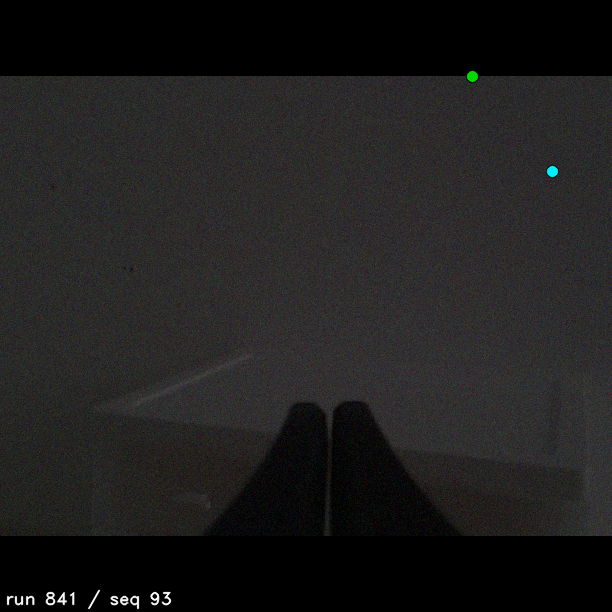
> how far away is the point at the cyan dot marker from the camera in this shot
It's 24.8 inches away.
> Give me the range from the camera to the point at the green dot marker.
Close to 25.3 inches.
